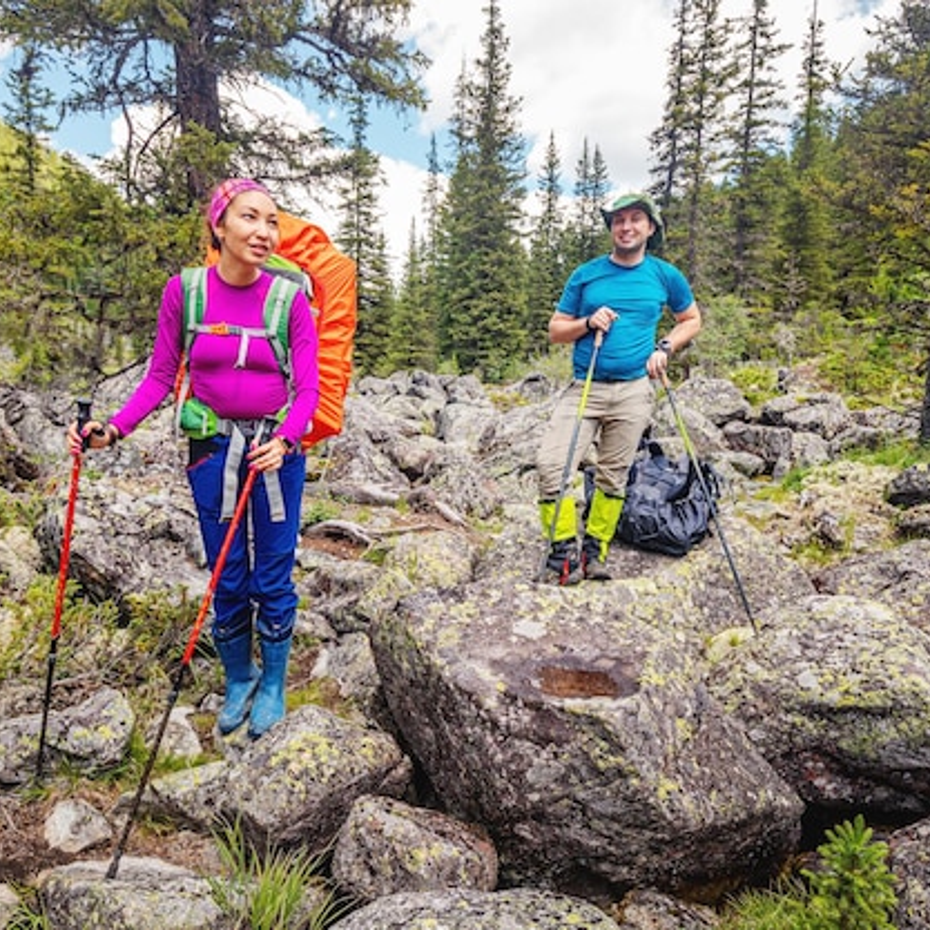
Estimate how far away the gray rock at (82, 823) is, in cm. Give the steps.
Edge pixels: (42, 828), (112, 828)
Actual size: about 31.2 cm
Size in the image = 112 - 42 = 70 px
Focal length: about 650 px
Distance from the camera = focal length * actual size / size in the image = 650 * 31.2 / 70 = 289.7 cm
